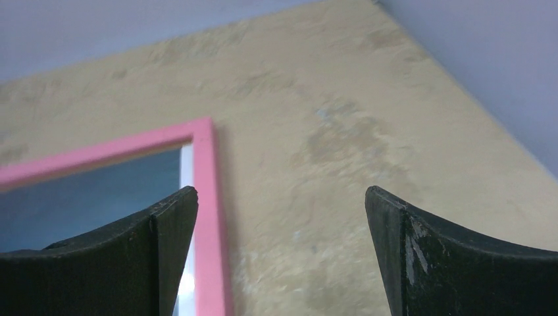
Given the point at (488, 261) and the point at (218, 155), return the one farther from the camera.
Answer: The point at (218, 155)
Given the point at (178, 34) and the point at (219, 207), return the one farther from the camera.
Answer: The point at (178, 34)
Given the point at (225, 239) and the point at (475, 268), return the one farther from the camera.
Answer: The point at (225, 239)
